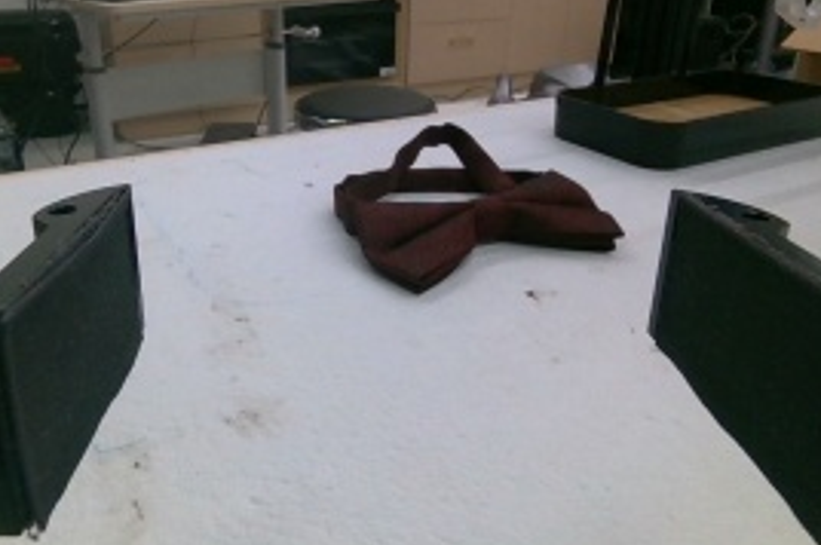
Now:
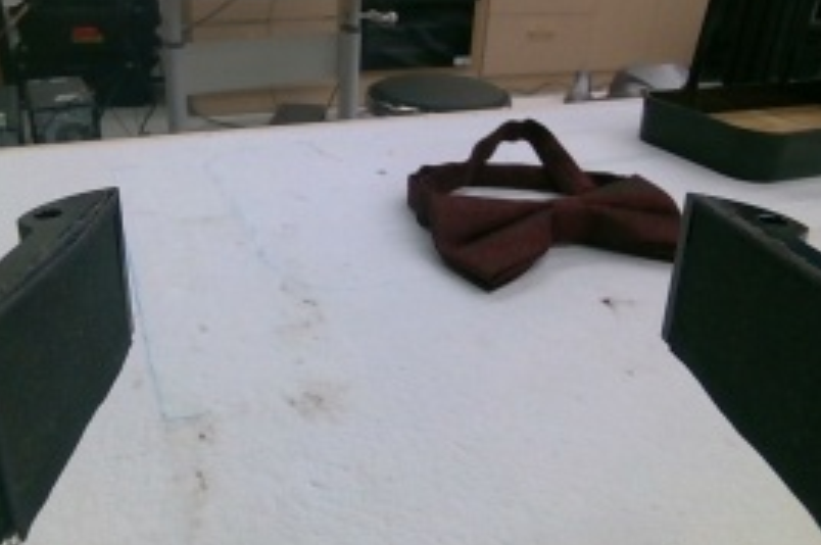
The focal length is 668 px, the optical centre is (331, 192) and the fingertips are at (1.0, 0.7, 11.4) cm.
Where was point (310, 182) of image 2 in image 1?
[238, 199]
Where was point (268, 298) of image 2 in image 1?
[199, 319]
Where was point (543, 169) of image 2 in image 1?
[465, 171]
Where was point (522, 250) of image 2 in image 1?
[448, 250]
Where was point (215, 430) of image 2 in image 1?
[150, 457]
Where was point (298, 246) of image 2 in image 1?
[228, 264]
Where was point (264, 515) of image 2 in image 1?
[204, 538]
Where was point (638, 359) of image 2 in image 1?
[563, 347]
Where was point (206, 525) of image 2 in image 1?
out of view
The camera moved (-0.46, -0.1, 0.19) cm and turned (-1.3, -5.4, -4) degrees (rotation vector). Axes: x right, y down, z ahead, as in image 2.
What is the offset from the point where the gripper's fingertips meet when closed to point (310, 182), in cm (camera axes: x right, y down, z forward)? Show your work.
In image 1: (238, 199)
Lens distortion: small
With the camera's turn undone = (238, 199) rotated by (1.3, 5.4, 4) degrees = (302, 180)
Parallax in x = 302 - 310 = -8 px, too small to triangulate
Depth: about 36.3 cm
Right of the camera = (x - centre x) * depth / focal length = (310 - 331) * 36.3 / 668 = -1.1 cm
Down from the camera = (y - centre y) * depth / focal length = (182 - 192) * 36.3 / 668 = -0.5 cm
Offset = (right, down, depth) - fingertips = (-1.1, -0.5, 36.3) - (1.0, 0.7, 11.4) = (-2.1, -1.2, 24.9) cm
If I closed now, would that point be between the fingertips? no
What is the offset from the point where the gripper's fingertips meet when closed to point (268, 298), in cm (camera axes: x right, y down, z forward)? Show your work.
In image 1: (199, 319)
Lens distortion: small
With the camera's turn undone = (199, 319) rotated by (1.3, 5.4, 4) degrees = (256, 294)
Parallax in x = 256 - 268 = -12 px
Pixels from centre = 256 - 331 = -75 px
Depth = (focal length * move right - pixels from centre * move ahead) / parallax = (668 * (-0.46) - (-75) * 0.19) / (-12) = (-307.28 - (-14.25)) / (-12) = -293.03 / (-12) = 24.4 cm
Right of the camera = (x - centre x) * depth / focal length = (268 - 331) * 24.4 / 668 = -2.3 cm
Down from the camera = (y - centre y) * depth / focal length = (298 - 192) * 24.4 / 668 = 3.9 cm
Offset = (right, down, depth) - fingertips = (-2.3, 3.9, 24.4) - (1.0, 0.7, 11.4) = (-3.3, 3.2, 13.0) cm
If I closed now, would that point be between the fingertips? no
